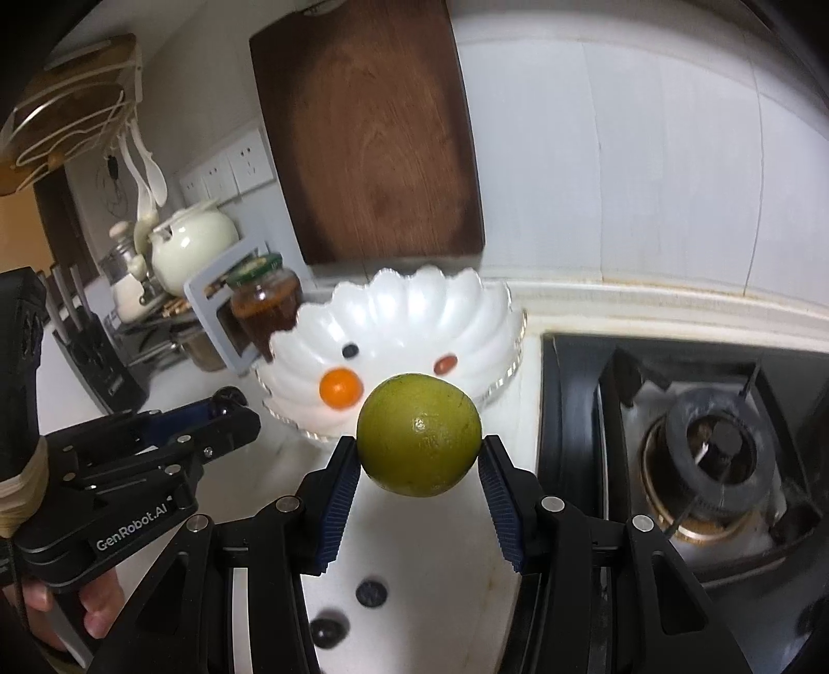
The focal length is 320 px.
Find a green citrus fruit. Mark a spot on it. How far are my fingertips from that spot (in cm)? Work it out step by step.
Where the fingertips would meet: at (421, 444), depth ≈ 12.9 cm
Green citrus fruit: at (419, 435), depth ≈ 10.5 cm
Ahead = object depth - fingertip depth = 10.5 - 12.9 = -2.4 cm
Right of the fingertips ≈ -0.1 cm
Down from the fingertips ≈ -1.0 cm
Distance = √(ahead² + right² + down²) = √((-2.4)² + (-0.1)² + (-1.0)²) = 2.6 cm
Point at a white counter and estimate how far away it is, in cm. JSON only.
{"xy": [414, 549], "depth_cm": 20.9}
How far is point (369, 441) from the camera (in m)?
0.111
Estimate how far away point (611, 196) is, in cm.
29.0
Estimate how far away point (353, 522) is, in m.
0.236
